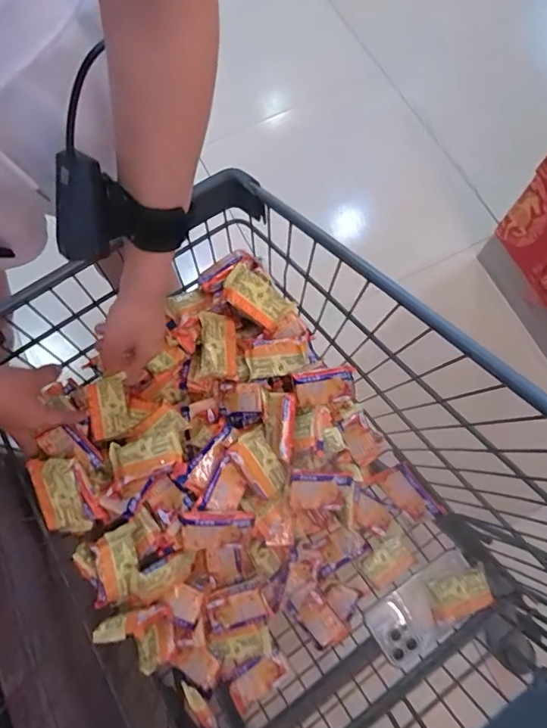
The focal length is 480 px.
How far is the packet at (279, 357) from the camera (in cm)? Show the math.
Opposite edges: (245, 362), (311, 351)
True size ≈ 7.7 cm
Size in the image = √((311 − 245)² + (362 − 351)²) = 67 px
Depth = focal length × true size ÷ size in the image = 480 × 7.7 ÷ 67 = 55.2 cm
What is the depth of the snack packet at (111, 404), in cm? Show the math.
Opposite edges: (103, 376), (114, 439)
True size ≈ 7.5 cm
Size in the image = √((114 − 103)² + (439 − 376)²) = 64 px
Depth = focal length × true size ÷ size in the image = 480 × 7.5 ÷ 64 = 56.2 cm
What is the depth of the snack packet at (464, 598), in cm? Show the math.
Opposite edges: (432, 606), (490, 587)
True size ≈ 7.3 cm
Size in the image = √((490 − 432)² + (606 − 587)²) = 61 px
Depth = focal length × true size ÷ size in the image = 480 × 7.3 ÷ 61 = 57.4 cm
